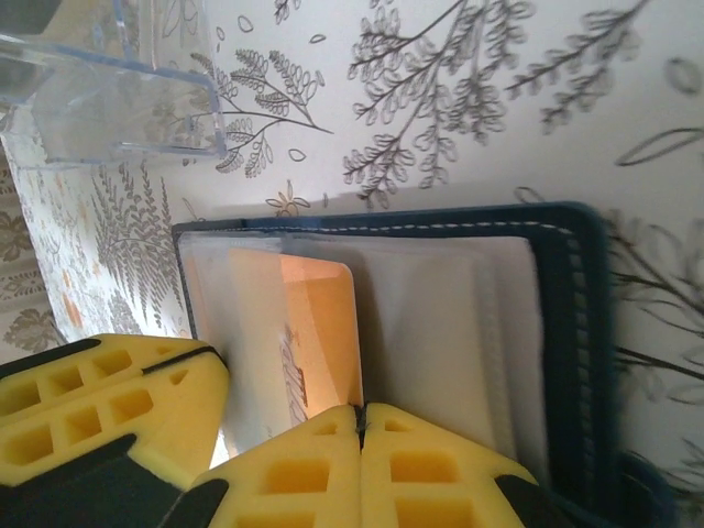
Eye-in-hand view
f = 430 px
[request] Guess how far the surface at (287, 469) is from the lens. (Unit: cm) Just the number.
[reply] 7.2
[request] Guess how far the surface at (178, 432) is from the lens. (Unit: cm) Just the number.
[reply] 11.8
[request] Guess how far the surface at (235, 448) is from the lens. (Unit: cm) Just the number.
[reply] 16.9
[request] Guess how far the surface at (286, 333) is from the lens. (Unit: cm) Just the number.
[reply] 11.8
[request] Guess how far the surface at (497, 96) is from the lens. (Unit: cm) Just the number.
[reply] 6.8
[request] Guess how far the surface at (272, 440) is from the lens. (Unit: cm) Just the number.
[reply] 7.5
